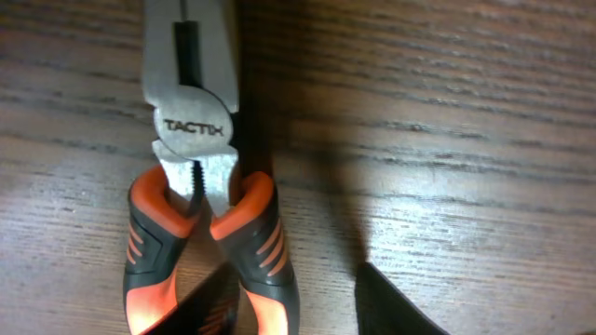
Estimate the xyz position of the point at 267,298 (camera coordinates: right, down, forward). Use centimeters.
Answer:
(-0.7, 3.5, 8.1)

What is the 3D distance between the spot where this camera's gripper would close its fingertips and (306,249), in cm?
0.9

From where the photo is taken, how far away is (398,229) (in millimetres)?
89

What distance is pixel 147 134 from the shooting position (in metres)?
0.08

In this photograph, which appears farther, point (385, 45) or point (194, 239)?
point (194, 239)

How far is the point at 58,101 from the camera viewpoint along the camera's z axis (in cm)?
7.5

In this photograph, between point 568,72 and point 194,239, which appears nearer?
point 568,72

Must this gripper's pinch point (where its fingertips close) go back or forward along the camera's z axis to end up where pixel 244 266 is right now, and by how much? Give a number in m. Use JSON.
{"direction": "back", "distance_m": 0.019}

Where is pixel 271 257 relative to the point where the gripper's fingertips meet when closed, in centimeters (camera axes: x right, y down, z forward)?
(-0.6, -1.2, -1.9)

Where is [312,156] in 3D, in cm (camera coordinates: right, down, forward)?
(0.4, -0.3, 7.9)

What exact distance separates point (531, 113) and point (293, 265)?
77mm

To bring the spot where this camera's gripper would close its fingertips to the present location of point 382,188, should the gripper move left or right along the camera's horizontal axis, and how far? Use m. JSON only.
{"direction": "right", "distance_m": 0.024}

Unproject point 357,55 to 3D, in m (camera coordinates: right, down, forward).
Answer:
(0.014, -0.025, 0.067)

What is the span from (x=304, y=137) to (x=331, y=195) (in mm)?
19

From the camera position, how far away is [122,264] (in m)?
0.10

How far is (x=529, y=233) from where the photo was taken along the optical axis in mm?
88

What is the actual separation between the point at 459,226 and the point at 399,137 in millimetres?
36

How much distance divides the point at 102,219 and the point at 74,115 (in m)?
0.03

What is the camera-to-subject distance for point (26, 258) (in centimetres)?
10.2

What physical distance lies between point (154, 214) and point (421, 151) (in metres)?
0.07

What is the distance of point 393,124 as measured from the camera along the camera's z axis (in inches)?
2.91

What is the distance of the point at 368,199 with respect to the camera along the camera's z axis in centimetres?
8.5

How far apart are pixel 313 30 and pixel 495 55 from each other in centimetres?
4.0

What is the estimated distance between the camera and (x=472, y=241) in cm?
9.0

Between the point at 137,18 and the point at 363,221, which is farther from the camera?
the point at 363,221
